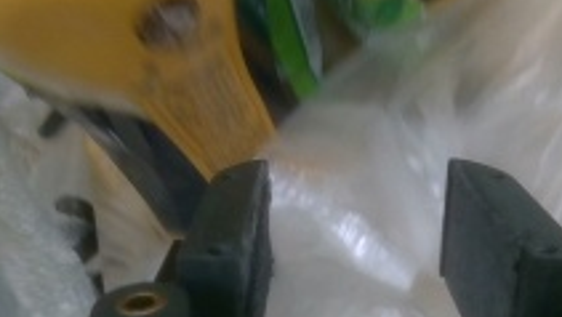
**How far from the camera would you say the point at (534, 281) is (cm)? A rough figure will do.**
Roughly 7 cm from the viewpoint.

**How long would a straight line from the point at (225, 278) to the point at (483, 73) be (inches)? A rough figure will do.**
About 6 in apart.

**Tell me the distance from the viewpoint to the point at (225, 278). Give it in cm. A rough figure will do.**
It's roughly 7 cm from the lens.

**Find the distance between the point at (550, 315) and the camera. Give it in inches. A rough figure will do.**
The camera is 3 in from the point at (550, 315).

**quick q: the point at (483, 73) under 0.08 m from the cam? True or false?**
false

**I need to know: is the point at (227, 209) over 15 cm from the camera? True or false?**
false

